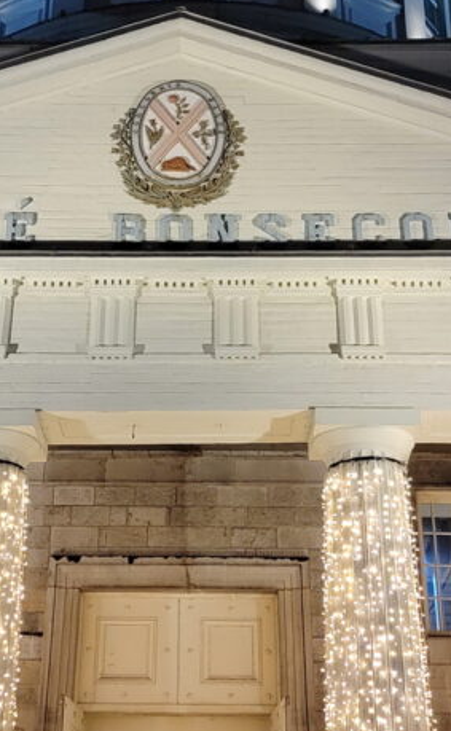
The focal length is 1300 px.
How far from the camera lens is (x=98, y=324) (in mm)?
12933

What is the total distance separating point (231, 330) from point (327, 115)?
2789 mm

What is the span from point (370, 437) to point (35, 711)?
16.2ft

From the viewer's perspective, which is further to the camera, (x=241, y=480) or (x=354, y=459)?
(x=241, y=480)

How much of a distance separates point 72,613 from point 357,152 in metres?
6.03

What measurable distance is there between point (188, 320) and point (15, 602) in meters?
3.19

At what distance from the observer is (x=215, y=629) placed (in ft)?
50.3

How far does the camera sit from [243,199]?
13.5m

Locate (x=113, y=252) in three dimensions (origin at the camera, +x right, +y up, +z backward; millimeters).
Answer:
(-1105, 1122, -12849)

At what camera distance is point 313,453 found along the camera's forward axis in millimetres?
12796

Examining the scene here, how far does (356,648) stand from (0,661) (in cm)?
318

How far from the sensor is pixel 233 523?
15141mm

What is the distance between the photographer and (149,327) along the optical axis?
1296cm

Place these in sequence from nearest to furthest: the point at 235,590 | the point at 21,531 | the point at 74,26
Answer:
the point at 21,531
the point at 235,590
the point at 74,26

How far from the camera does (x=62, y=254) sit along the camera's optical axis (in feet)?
42.0

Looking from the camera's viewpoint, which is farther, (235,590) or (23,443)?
(235,590)

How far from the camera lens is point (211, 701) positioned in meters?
14.9

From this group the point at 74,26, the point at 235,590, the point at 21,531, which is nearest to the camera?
the point at 21,531

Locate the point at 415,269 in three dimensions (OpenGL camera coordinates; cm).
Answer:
(190, 96, -1300)

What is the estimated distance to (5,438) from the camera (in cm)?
1253

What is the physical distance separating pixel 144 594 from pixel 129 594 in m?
0.17

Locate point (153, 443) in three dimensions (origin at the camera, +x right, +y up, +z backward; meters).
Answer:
(-0.79, -0.86, -14.45)

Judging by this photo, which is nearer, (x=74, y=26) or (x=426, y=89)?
(x=426, y=89)
